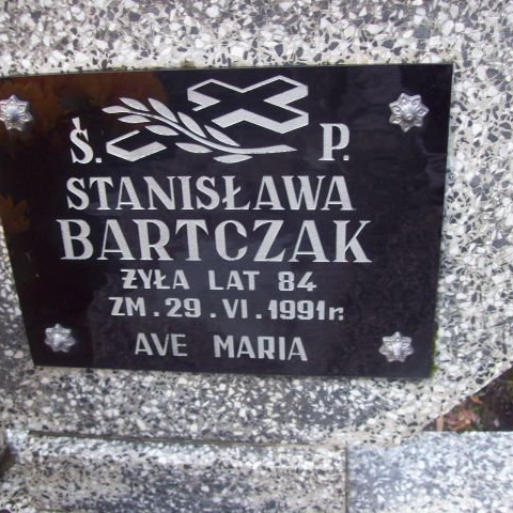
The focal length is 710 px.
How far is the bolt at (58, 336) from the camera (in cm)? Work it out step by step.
Endpoints: (44, 339), (76, 339)
Physical span ≈ 3.2 cm
Span in the image = 76 - 44 = 32 px
Depth = focal length * physical span / span in the image = 710 * 3.2 / 32 = 71.0 cm
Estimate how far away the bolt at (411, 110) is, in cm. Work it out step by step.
Endpoints: (390, 111), (428, 111)
Physical span ≈ 3.1 cm
Span in the image = 428 - 390 = 38 px
Depth = focal length * physical span / span in the image = 710 * 3.1 / 38 = 57.9 cm
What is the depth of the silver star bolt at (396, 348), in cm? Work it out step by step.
Endpoints: (378, 349), (414, 349)
Physical span ≈ 3.3 cm
Span in the image = 414 - 378 = 36 px
Depth = focal length * physical span / span in the image = 710 * 3.3 / 36 = 65.1 cm
